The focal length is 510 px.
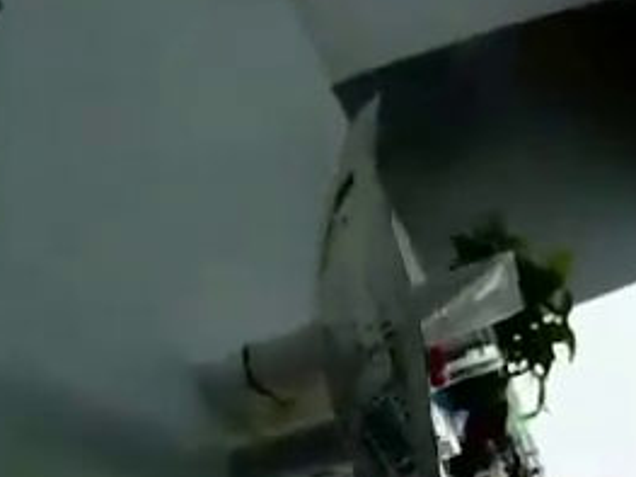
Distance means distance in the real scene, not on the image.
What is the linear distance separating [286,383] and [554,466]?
2.142 metres

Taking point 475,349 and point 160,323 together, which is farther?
point 475,349

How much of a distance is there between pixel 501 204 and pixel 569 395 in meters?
1.119

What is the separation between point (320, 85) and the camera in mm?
1060

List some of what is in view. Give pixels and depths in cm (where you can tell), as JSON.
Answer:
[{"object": "tube", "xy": [267, 383], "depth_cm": 27.7}, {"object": "flat pouch", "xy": [373, 299]}]

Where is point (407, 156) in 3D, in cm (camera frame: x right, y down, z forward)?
(54.0, -50.8, 309.1)

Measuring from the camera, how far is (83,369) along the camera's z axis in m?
0.202

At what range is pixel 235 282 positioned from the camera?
0.381 m

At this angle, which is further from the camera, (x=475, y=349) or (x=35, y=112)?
(x=475, y=349)

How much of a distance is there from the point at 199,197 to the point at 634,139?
295.8 cm

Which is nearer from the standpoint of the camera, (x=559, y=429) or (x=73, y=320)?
(x=73, y=320)

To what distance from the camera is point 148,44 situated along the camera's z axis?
0.362 meters

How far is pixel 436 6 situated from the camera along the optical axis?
2597mm

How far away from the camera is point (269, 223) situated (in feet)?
1.634

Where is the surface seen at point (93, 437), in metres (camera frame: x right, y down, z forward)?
(-0.099, 0.078, 0.189)

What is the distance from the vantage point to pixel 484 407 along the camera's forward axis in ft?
3.122

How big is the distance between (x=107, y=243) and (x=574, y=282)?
8.086 feet

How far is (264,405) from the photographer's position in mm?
297
